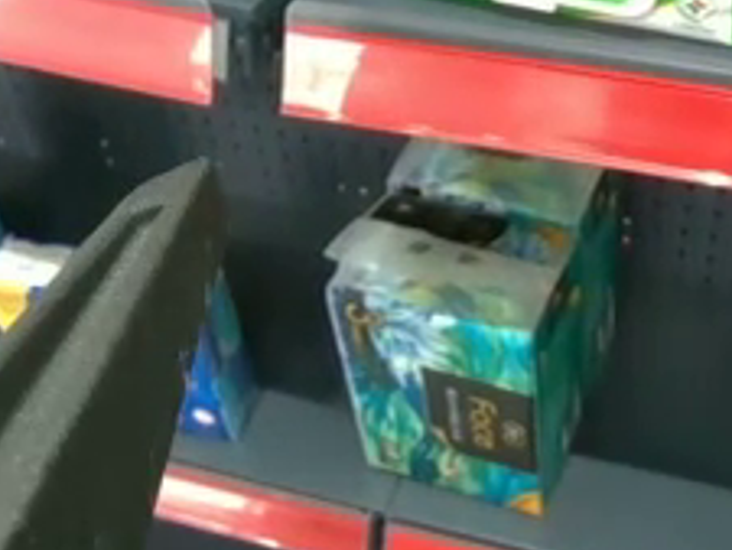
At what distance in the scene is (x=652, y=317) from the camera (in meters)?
0.779

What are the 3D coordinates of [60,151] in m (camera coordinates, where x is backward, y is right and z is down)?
(-0.874, -0.225, -0.094)

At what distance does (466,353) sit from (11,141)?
44.0 cm

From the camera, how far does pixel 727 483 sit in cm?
71.0

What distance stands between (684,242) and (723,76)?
37.6cm

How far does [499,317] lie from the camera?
0.592 meters

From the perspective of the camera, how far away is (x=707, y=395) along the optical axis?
0.748 metres

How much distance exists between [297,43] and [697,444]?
433 millimetres

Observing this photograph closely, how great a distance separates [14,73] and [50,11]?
14.73 inches

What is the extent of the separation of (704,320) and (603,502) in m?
0.164

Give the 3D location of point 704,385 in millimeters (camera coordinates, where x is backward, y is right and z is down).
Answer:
(-751, 247, 82)

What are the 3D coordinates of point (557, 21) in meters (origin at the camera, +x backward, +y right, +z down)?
(-0.438, 0.081, -0.105)

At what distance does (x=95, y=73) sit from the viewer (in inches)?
19.42

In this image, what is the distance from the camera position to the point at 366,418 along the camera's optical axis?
70.6 cm

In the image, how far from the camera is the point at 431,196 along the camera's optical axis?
2.178 ft

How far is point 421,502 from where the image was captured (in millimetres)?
720

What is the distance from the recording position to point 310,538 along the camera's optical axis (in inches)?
28.93
